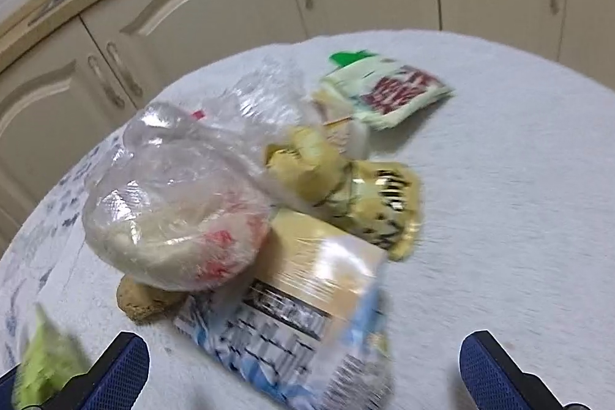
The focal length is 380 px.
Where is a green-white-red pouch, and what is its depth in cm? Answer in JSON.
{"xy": [383, 87], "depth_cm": 20.6}
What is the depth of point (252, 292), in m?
0.134
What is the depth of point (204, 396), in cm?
14.8
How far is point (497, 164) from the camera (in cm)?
17.8
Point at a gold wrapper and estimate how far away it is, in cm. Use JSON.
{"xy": [383, 204], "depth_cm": 15.5}
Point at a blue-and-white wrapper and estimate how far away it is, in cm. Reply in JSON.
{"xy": [304, 344], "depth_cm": 12.4}
